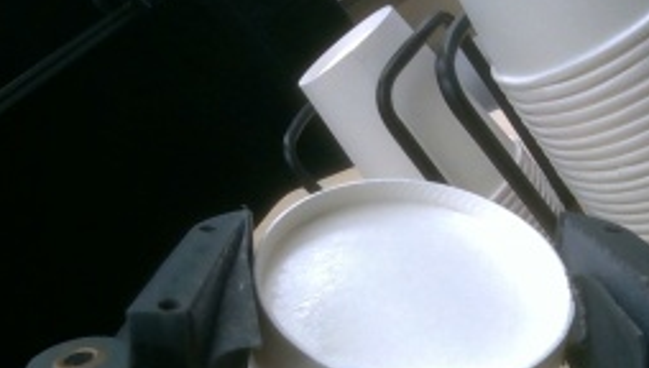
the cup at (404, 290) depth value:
8.8 cm
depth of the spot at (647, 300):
7.1 cm
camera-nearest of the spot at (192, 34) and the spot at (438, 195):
The spot at (438, 195)
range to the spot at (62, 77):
120.2 cm
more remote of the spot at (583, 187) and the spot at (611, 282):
The spot at (583, 187)
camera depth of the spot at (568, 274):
9.2 cm
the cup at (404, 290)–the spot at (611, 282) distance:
3.1 cm
